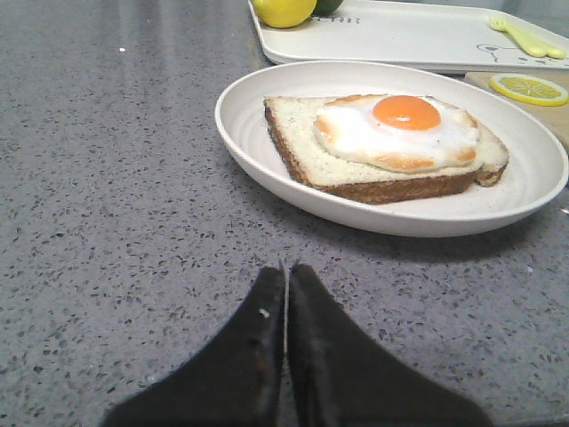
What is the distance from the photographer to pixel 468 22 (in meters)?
0.608

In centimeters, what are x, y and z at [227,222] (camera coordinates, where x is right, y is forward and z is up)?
(-2.8, 21.2, -1.4)

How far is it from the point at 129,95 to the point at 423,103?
0.210m

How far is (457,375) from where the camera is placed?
15.3cm

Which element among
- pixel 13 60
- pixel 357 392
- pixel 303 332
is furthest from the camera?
pixel 13 60

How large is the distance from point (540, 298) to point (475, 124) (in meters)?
0.126

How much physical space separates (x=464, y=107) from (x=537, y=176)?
89 mm

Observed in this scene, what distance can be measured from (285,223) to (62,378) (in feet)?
0.371

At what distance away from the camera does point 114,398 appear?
0.451 feet

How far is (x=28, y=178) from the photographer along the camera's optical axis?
230 millimetres

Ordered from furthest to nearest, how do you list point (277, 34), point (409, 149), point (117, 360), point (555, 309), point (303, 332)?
point (277, 34), point (409, 149), point (555, 309), point (117, 360), point (303, 332)

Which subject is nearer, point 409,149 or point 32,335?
point 32,335

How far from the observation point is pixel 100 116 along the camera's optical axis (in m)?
0.293

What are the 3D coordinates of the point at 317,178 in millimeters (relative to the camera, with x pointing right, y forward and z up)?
(16, 219, 8)

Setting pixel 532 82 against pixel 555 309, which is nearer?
pixel 555 309

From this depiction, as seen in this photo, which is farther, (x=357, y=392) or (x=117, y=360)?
(x=117, y=360)

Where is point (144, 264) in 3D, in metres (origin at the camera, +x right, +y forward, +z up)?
(-0.059, 0.184, -0.030)

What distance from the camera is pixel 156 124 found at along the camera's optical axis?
0.292 meters

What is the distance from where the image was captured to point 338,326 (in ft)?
0.281

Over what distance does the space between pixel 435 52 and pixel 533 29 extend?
20.0cm

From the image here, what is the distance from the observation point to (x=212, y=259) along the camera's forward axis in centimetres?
19.0

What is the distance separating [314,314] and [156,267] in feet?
0.366

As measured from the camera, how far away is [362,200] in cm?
22.6
